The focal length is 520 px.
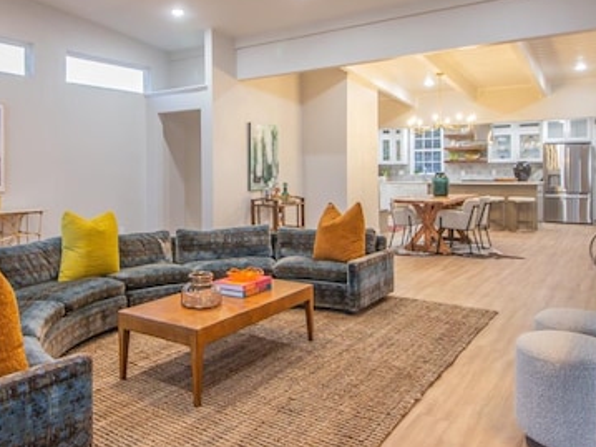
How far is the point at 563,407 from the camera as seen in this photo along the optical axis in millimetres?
2298

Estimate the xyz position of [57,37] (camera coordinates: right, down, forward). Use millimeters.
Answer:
(-3034, -2345, 6144)

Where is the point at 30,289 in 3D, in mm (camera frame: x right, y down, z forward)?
(-1900, 473, 3478)

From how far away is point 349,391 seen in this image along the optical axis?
293cm

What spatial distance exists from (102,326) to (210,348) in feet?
2.78

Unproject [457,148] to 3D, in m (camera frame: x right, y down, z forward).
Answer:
(3.94, -1.89, 13.51)

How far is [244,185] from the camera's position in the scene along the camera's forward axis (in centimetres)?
770

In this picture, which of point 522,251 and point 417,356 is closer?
point 417,356

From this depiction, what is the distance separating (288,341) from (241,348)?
14.2 inches

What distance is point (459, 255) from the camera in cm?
800

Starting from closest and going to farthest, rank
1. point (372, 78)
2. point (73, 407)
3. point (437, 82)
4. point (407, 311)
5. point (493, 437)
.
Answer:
point (73, 407), point (493, 437), point (407, 311), point (372, 78), point (437, 82)

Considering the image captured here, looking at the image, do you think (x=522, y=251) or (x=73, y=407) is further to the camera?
(x=522, y=251)

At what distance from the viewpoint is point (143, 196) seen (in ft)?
24.6

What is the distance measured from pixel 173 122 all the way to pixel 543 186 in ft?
29.6

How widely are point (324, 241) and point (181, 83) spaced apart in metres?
4.73

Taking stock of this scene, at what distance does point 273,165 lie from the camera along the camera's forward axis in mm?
8288

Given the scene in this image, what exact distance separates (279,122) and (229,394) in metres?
6.28

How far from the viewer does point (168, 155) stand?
7.66m

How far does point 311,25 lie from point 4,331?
19.8ft

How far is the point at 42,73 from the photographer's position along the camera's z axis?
597cm

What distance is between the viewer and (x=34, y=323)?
109 inches

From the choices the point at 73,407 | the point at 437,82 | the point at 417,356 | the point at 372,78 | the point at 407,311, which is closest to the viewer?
the point at 73,407
